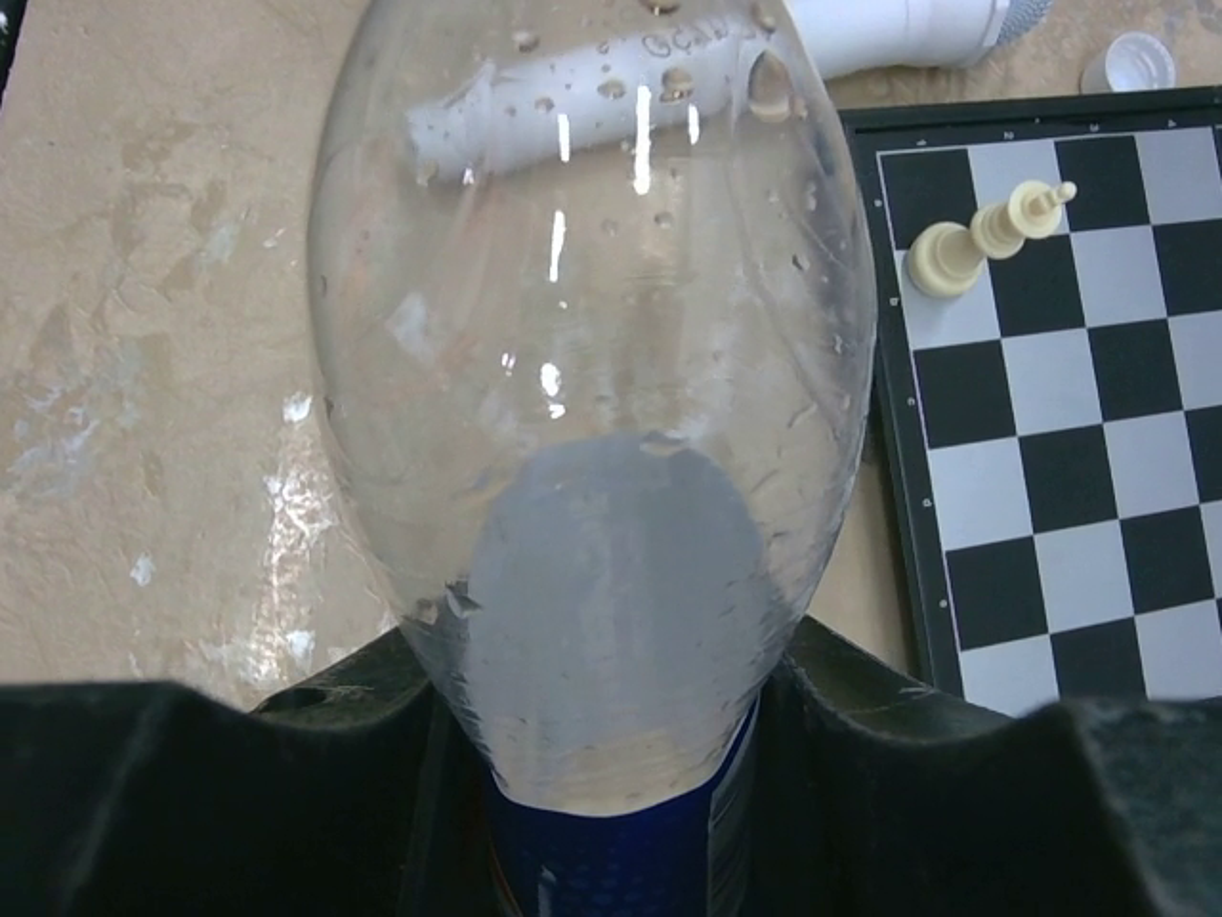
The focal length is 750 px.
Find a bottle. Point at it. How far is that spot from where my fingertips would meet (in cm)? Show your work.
Where the fingertips would meet: pixel (619, 560), depth ~ 14.9 cm
Bottle: pixel (592, 276), depth ~ 27.7 cm
Ahead = object depth - fingertip depth = 27.7 - 14.9 = 12.8 cm
Right of the fingertips ~ -1.1 cm
Down from the fingertips ~ -8.9 cm
Distance = sqrt(ahead**2 + right**2 + down**2) = sqrt(12.8**2 + (-1.1)**2 + (-8.9)**2) = 15.6 cm
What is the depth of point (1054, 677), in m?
0.264
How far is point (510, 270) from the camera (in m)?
0.270
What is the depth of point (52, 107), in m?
0.240
